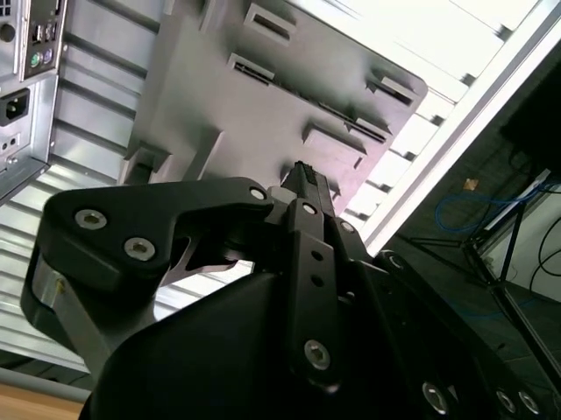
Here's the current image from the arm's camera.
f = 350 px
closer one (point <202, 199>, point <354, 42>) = point <202, 199>
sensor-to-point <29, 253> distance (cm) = 40.9
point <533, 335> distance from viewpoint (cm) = 95.9
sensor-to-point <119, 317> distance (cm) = 7.3
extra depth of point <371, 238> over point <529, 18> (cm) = 12.4
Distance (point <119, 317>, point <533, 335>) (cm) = 120.5
